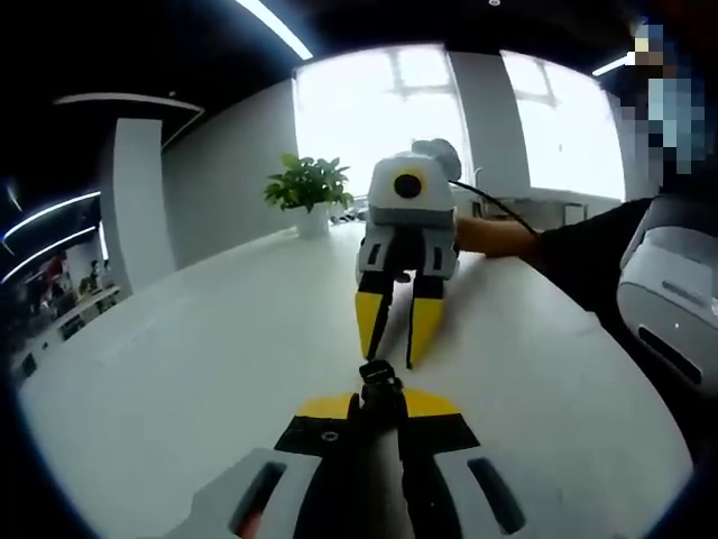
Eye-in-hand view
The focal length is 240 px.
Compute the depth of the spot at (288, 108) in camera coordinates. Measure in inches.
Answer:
~79.6in
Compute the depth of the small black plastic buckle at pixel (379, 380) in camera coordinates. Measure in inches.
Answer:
~4.9in
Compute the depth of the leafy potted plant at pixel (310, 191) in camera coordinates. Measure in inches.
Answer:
~34.6in
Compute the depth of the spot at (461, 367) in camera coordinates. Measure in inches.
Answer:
~5.6in
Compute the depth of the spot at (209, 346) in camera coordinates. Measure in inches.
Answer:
~8.1in
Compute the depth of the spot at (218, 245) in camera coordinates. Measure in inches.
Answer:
~102.5in
